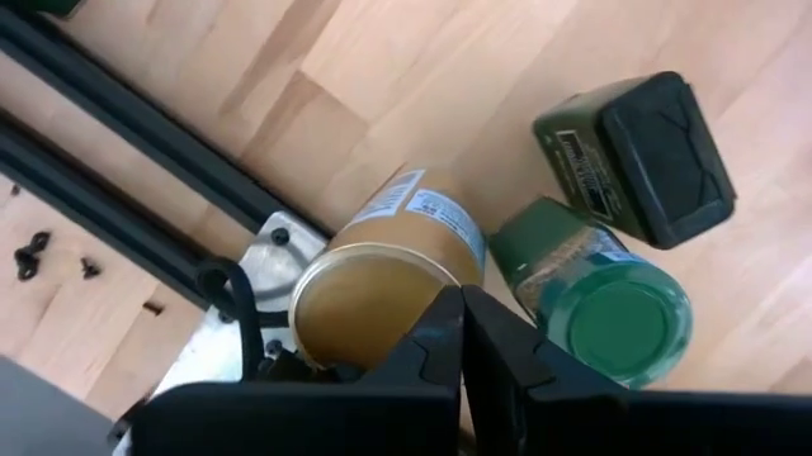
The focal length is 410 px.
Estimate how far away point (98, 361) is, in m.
0.264
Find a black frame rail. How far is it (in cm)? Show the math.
Location: (34, 43)
Opposite edges: (142, 151), (168, 115)
Size in pixels = sqrt((168 - 142)**2 + (151 - 115)**2) = 44 px
True size ~ 2.2 cm
Distance = focal length * true size / size in pixels = 410 * 2.2 / 44 = 20.5 cm
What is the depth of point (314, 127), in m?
0.214
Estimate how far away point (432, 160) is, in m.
0.216
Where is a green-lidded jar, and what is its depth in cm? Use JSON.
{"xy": [607, 304], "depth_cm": 12.3}
